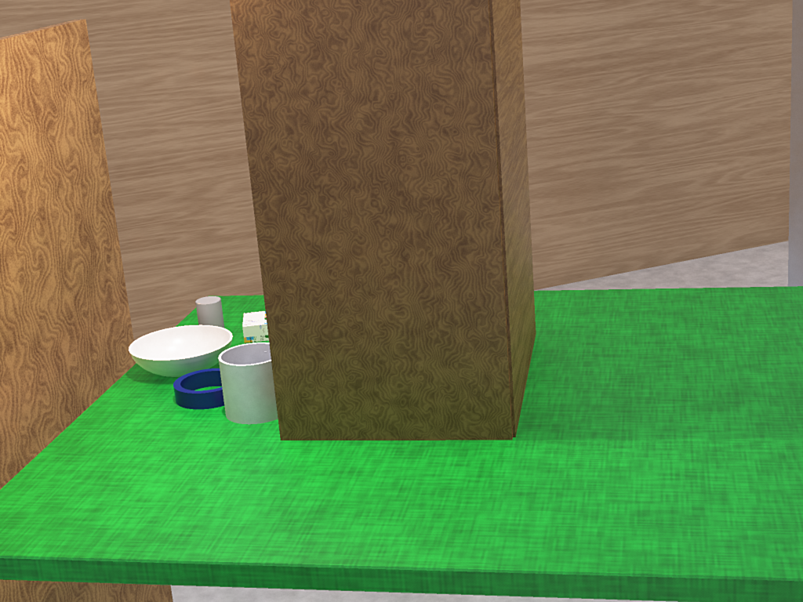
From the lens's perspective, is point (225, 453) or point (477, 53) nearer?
point (477, 53)

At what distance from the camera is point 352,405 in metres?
1.584

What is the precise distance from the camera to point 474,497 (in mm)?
1422

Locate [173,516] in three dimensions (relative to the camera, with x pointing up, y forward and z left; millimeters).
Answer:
(-245, 1434, 259)

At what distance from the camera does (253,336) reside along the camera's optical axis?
1.990m

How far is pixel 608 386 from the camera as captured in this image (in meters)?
1.704

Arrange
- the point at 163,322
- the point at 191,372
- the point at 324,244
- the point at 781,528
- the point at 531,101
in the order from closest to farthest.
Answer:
the point at 781,528, the point at 324,244, the point at 191,372, the point at 163,322, the point at 531,101

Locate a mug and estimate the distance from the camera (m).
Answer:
(248, 383), 1.658 m

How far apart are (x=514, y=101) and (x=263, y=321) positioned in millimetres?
578

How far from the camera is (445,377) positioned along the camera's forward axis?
1.551 m

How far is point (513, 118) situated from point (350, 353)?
14.67 inches

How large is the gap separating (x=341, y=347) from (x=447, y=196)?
0.775 feet

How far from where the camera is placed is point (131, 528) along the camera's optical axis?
1.414 metres

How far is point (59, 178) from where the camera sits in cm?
204.6

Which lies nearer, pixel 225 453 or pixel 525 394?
pixel 225 453

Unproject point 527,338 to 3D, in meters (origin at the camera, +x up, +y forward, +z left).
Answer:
(-0.052, 1.773, -0.177)

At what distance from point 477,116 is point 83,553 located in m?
0.654

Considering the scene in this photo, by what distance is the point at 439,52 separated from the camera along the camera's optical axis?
4.686 ft
